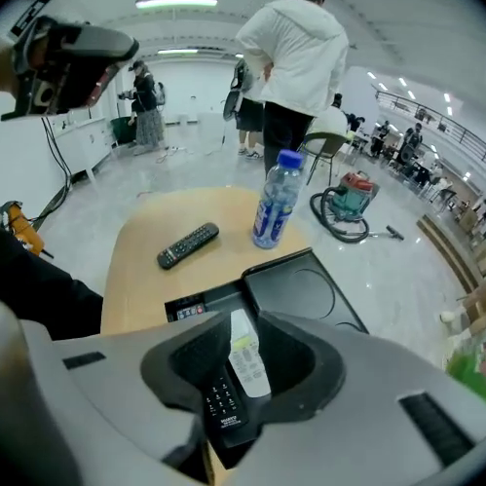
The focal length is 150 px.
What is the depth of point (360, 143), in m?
2.677
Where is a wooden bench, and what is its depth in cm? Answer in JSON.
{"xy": [139, 280], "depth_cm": 25.6}
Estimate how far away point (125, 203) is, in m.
1.122
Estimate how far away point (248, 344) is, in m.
0.202
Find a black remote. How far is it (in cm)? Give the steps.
Position in the image: (188, 245)
Edges: (159, 264), (216, 225)
Size in the image = √((216 - 159)² + (264 - 225)²) = 69 px
True size ≈ 15.4 cm
Distance = focal length · true size / size in the image = 150 · 15.4 / 69 = 33.5 cm
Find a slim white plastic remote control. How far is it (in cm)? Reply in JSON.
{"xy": [243, 362], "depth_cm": 18.2}
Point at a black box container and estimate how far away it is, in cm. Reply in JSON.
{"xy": [305, 284], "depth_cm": 21.6}
